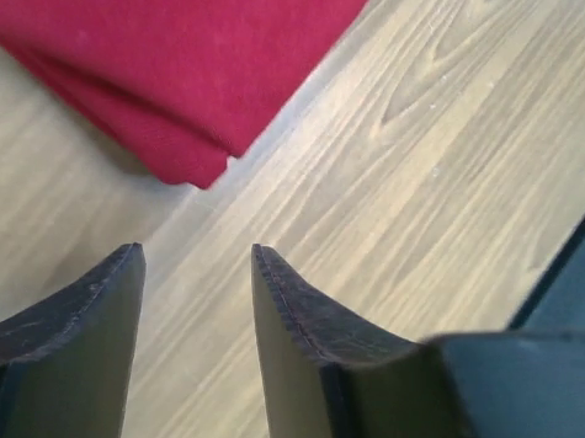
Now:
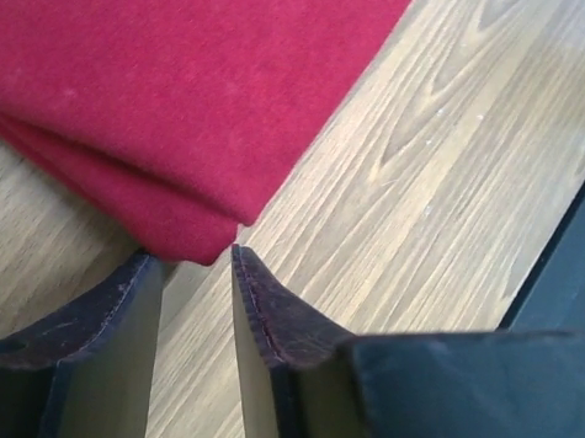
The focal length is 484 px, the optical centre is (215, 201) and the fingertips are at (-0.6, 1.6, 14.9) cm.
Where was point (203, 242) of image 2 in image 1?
[197, 167]
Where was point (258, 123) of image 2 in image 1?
[241, 68]
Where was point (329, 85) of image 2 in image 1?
[308, 39]
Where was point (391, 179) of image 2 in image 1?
[393, 138]
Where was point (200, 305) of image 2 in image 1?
[207, 236]
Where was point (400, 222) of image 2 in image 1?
[406, 180]
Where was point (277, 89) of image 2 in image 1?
[260, 40]
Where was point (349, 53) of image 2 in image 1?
[327, 13]
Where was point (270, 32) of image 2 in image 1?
out of view
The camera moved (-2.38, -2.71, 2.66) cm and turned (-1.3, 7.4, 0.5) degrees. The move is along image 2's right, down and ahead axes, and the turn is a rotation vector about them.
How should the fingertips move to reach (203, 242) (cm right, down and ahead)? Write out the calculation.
In image 1: (197, 167)
Lens distortion: small
Corrected for the turn = (197, 167) rotated by (1.3, -7.4, -0.5) degrees = (133, 156)
Disparity in y = 156 - 242 = -86 px
Pixels from centre = 156 - 201 = -45 px
Depth = (focal length * move down - pixels from centre * move ahead) / disparity = (484 * (-2.71) - (-45) * 2.66) / (-86) = (-1311.64 - (-119.7)) / (-86) = -1191.94 / (-86) = 13.9 cm
Right of the camera = (x - centre x) * depth / focal length = (203 - 215) * 13.9 / 484 = -0.3 cm
Down from the camera = (y - centre y) * depth / focal length = (242 - 201) * 13.9 / 484 = 1.2 cm
Offset = (right, down, depth) - fingertips = (-0.3, 1.2, 13.9) - (-0.6, 1.6, 14.9) = (0.3, -0.4, -1.0) cm
Is that point where the fingertips would close? maybe
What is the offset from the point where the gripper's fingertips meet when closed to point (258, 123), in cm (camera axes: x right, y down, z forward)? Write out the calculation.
In image 1: (241, 68)
Lens distortion: small
Corrected for the turn = (241, 68) rotated by (1.3, -7.4, -0.5) degrees = (177, 56)
Disparity in x = 177 - 258 = -81 px
Pixels from centre = 177 - 215 = -38 px
Depth = (focal length * move right - pixels from centre * move ahead) / disparity = (484 * (-2.38) - (-38) * 2.66) / (-81) = (-1151.92 - (-101.08)) / (-81) = -1050.84 / (-81) = 13.0 cm
Right of the camera = (x - centre x) * depth / focal length = (258 - 215) * 13.0 / 484 = 1.2 cm
Down from the camera = (y - centre y) * depth / focal length = (123 - 201) * 13.0 / 484 = -2.1 cm
Offset = (right, down, depth) - fingertips = (1.2, -2.1, 13.0) - (-0.6, 1.6, 14.9) = (1.8, -3.7, -1.9) cm
Is that point where the fingertips would close? no
